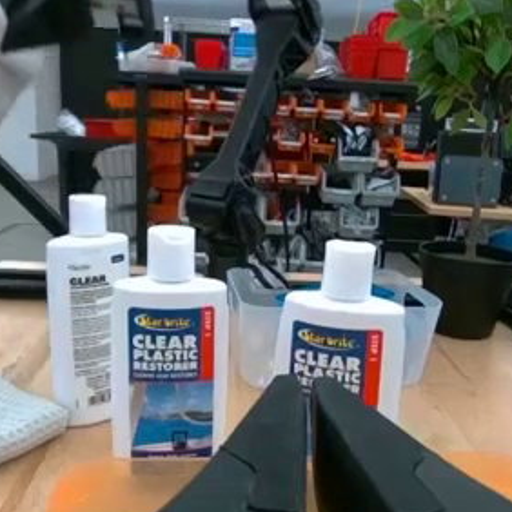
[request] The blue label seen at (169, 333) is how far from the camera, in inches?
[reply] approximately 13.2 in
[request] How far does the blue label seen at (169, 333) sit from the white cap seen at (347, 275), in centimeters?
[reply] approximately 10.6 cm
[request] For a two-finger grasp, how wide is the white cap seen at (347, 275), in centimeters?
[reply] approximately 2.5 cm
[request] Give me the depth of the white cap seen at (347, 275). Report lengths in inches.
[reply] approximately 12.1 in
